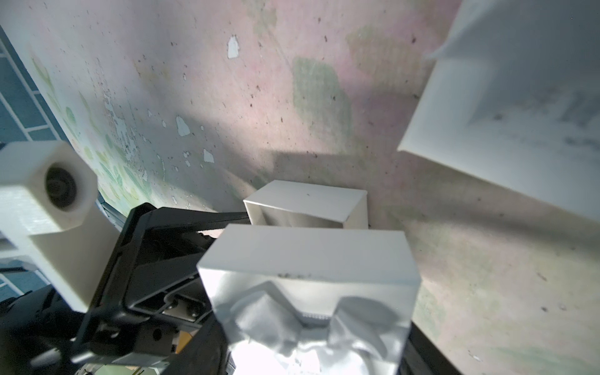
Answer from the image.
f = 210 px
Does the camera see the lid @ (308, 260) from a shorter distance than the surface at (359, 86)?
yes
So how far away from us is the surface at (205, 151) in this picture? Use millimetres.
approx. 192 mm
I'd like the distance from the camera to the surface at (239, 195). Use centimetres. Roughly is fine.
approx. 19 cm
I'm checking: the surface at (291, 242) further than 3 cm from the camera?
yes
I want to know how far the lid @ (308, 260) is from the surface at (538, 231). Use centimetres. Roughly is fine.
approx. 10 cm
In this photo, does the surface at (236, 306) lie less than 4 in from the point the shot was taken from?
yes
